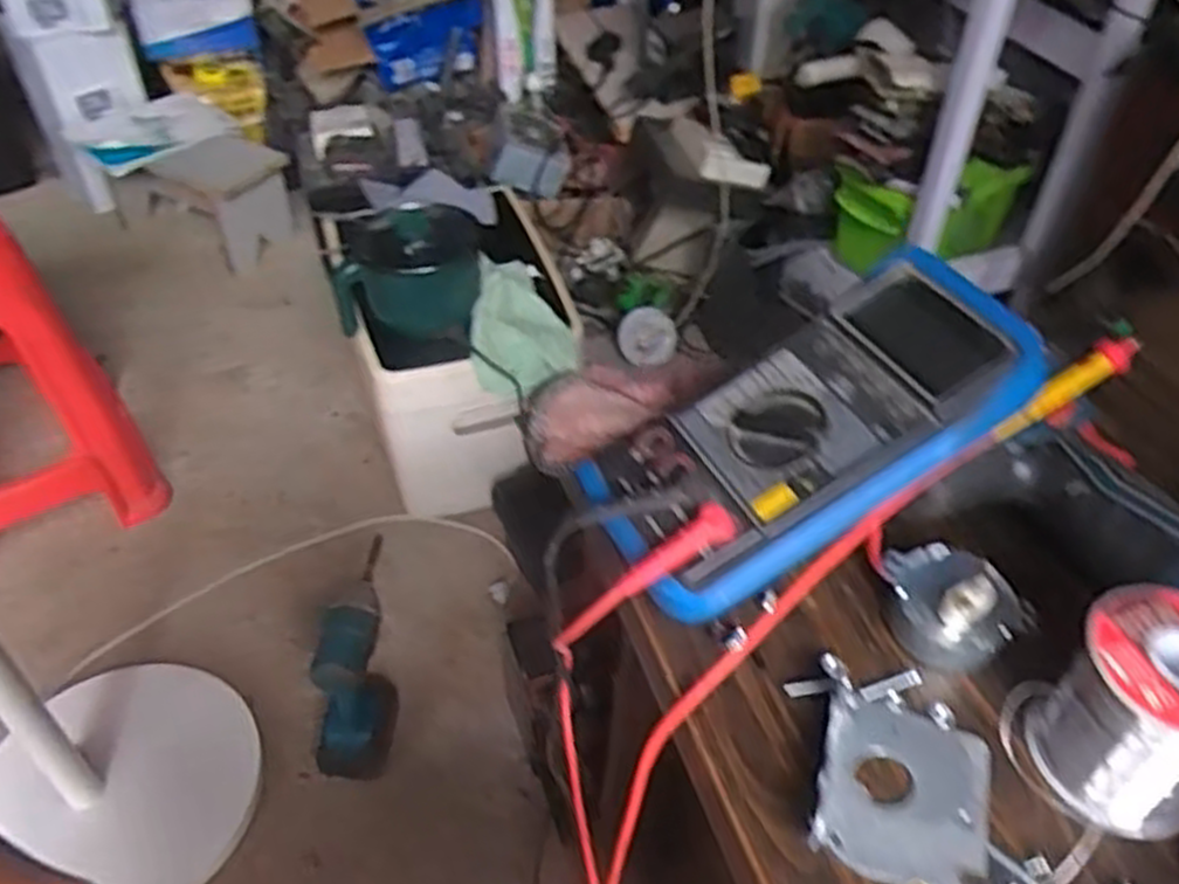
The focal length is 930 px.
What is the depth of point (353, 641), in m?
1.06
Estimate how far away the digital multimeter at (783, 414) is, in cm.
41.4
